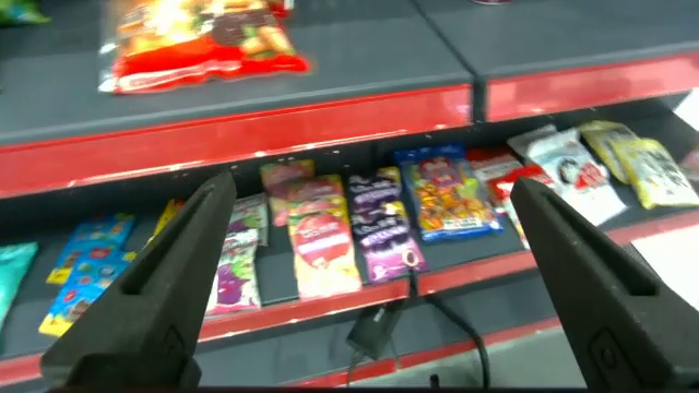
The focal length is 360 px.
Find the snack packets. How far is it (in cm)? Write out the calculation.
Position in the image: (376, 223)
Endpoints: (353, 232), (407, 219)
Size in the image = sqrt((407 - 353)^2 + (232 - 219)^2) = 56 px
Physical size: about 11.1 cm
Distance = focal length * physical size / size in the image = 360 * 11.1 / 56 = 71.4 cm
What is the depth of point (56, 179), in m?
0.31
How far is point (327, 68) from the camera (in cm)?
34.7
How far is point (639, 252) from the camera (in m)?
1.12
